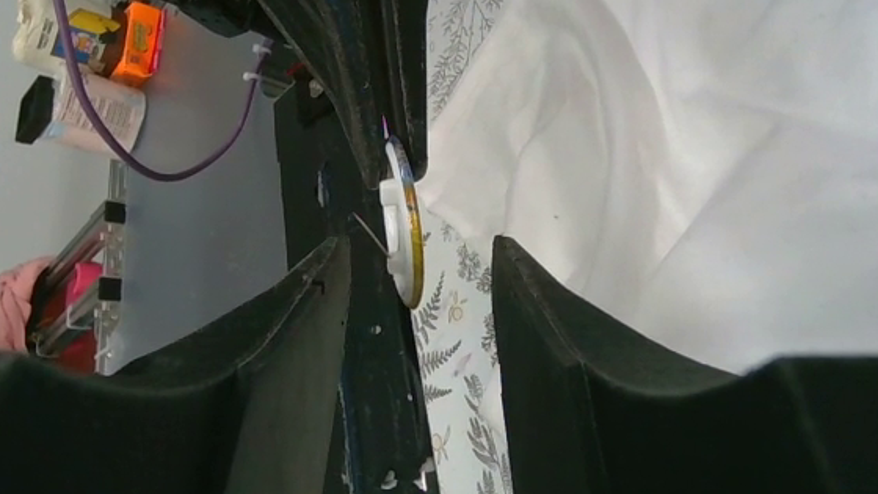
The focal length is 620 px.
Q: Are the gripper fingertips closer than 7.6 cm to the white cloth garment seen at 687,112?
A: No.
